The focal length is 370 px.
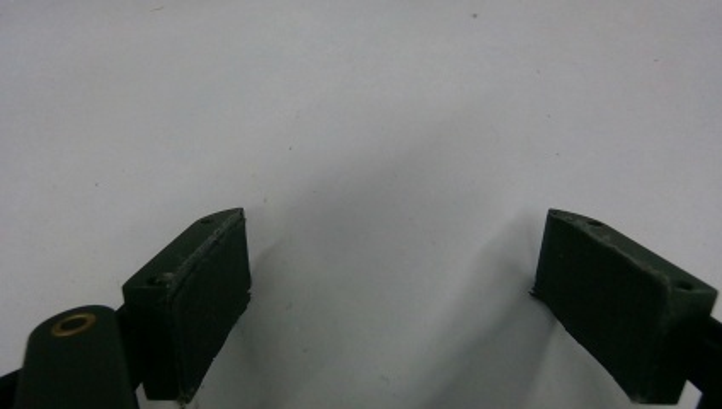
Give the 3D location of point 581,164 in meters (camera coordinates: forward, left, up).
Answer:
(0.124, -0.075, 0.013)

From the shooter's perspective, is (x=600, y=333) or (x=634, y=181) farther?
(x=634, y=181)

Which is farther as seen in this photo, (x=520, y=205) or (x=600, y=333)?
(x=520, y=205)

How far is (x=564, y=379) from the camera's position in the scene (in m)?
0.094

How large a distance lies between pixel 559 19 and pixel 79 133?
196 mm

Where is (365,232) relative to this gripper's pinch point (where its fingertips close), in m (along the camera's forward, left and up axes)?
(0.001, 0.009, -0.002)

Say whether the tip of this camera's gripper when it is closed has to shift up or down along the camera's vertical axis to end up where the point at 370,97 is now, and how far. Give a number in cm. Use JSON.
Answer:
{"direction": "up", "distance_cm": 4.6}

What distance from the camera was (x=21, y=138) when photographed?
0.129 metres

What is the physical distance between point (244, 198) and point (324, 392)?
6.3cm

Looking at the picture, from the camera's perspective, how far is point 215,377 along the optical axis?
0.095 m

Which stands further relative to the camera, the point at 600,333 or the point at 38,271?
the point at 38,271

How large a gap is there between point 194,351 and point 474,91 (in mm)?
124

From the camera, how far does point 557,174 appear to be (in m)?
0.122

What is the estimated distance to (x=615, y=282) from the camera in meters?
0.067

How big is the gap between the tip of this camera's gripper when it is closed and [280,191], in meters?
0.039

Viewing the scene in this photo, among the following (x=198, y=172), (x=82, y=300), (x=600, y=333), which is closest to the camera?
(x=600, y=333)

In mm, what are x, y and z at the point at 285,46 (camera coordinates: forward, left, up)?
(151, 30, 64)

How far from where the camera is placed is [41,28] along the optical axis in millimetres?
155

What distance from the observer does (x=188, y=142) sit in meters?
0.129

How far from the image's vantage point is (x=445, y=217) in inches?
4.54

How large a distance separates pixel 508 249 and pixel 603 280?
0.041 m

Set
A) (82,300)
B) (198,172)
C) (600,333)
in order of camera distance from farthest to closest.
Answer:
(198,172) → (82,300) → (600,333)

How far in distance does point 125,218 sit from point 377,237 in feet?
0.261

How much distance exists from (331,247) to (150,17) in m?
0.134

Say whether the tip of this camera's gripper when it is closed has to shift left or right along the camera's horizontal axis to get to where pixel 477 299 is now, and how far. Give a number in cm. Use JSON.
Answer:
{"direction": "right", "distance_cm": 2.3}

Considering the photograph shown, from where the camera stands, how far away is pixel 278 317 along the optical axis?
10.2 centimetres

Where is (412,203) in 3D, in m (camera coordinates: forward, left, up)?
(0.118, -0.017, 0.000)
